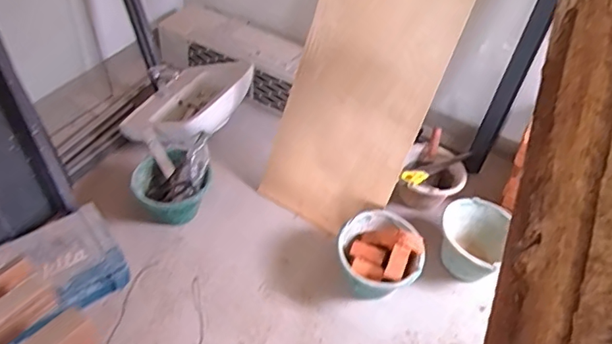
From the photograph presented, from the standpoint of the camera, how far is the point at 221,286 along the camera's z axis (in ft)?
5.501

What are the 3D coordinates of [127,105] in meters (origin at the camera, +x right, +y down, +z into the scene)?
(-0.822, -0.305, 2.207)

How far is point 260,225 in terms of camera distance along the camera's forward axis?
1.818m

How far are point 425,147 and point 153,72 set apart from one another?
1.200 meters

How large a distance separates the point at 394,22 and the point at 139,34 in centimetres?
131.4

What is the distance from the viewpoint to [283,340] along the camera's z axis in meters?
1.547

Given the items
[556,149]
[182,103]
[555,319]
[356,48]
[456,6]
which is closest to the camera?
[555,319]

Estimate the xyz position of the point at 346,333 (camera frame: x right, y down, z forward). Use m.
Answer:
(0.122, 0.499, 1.591)

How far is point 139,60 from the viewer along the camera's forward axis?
2.514 metres

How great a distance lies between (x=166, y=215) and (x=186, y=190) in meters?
0.110

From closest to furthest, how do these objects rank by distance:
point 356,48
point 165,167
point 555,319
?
point 555,319 → point 356,48 → point 165,167

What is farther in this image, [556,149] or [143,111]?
[143,111]

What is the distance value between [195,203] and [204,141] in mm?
230

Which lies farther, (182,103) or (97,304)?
(182,103)

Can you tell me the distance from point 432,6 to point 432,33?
0.083m

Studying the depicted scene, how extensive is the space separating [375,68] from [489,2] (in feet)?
2.642

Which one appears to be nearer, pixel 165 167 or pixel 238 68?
pixel 165 167

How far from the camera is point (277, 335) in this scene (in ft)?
5.111

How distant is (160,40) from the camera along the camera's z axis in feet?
8.003

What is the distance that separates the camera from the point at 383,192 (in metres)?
1.735

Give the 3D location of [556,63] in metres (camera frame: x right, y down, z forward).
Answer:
(0.189, -0.083, 0.387)

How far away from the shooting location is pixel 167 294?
63.89 inches

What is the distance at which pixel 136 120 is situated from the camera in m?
2.115
